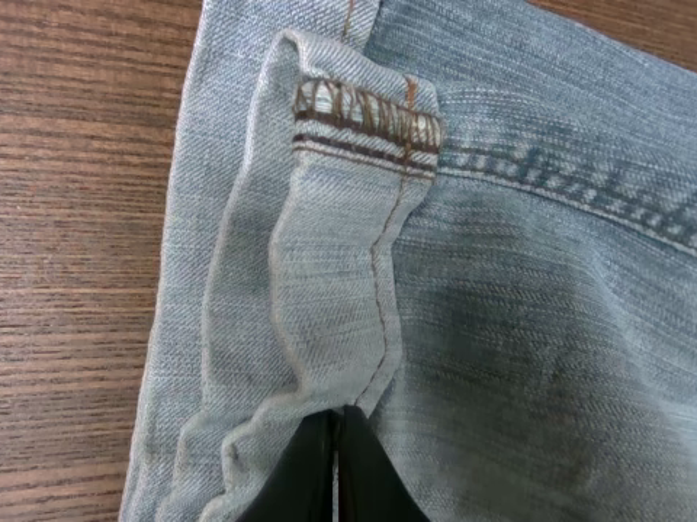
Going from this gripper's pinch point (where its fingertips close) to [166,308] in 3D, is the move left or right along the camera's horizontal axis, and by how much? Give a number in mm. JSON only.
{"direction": "left", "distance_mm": 35}

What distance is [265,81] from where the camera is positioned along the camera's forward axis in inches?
4.01

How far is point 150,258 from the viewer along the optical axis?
0.096 m

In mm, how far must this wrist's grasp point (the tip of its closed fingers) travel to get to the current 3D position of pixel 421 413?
30

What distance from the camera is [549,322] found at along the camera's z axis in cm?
12.0

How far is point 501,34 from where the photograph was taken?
0.404ft

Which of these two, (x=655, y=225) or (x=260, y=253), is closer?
(x=260, y=253)

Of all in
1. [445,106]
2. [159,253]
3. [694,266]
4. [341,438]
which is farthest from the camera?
[694,266]

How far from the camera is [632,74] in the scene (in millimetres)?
137

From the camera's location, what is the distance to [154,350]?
0.095 meters

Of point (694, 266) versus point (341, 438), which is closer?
point (341, 438)

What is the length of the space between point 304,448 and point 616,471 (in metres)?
0.099

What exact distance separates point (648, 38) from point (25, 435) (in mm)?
188

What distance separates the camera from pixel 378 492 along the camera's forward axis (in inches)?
2.41

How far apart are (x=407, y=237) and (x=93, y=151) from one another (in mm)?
71

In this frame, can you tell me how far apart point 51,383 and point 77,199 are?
0.037 metres

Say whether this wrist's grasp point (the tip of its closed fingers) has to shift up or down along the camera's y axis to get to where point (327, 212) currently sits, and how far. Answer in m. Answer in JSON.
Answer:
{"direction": "up", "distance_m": 0.044}

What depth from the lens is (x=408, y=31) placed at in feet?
0.379

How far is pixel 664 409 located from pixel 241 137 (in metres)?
0.136

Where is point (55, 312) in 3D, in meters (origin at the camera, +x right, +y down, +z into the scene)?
(-0.057, 0.010, 0.091)

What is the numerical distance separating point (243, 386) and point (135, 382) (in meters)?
0.022

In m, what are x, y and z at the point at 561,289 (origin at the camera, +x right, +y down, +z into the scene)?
(0.054, 0.007, 0.121)

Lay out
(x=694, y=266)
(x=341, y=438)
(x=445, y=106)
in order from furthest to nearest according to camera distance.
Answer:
1. (x=694, y=266)
2. (x=445, y=106)
3. (x=341, y=438)

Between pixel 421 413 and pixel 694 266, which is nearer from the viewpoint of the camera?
pixel 421 413

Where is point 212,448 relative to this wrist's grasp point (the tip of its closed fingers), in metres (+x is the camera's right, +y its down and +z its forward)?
(-0.025, 0.005, 0.001)

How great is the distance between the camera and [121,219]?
9.5 centimetres

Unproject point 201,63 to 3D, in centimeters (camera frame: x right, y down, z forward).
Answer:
(-3.2, -4.2, 10.0)
